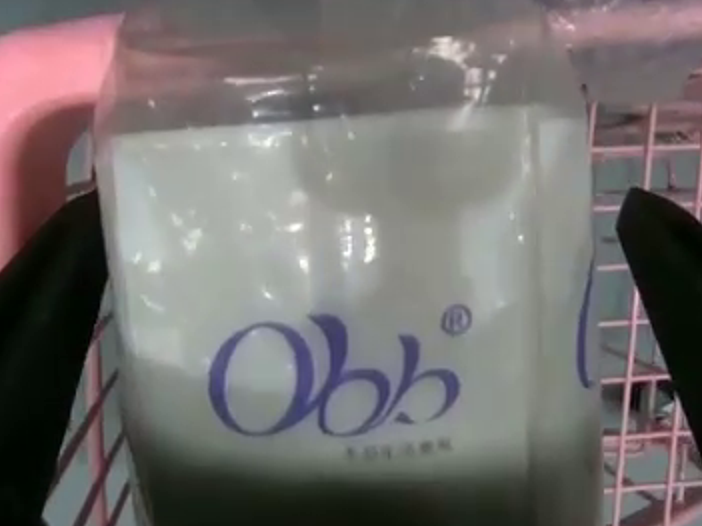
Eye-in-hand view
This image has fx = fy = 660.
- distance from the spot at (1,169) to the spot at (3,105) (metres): 0.012
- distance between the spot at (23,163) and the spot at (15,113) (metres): 0.011
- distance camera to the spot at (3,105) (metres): 0.113
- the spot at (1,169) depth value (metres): 0.118
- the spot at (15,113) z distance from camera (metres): 0.114
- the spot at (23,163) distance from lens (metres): 0.121
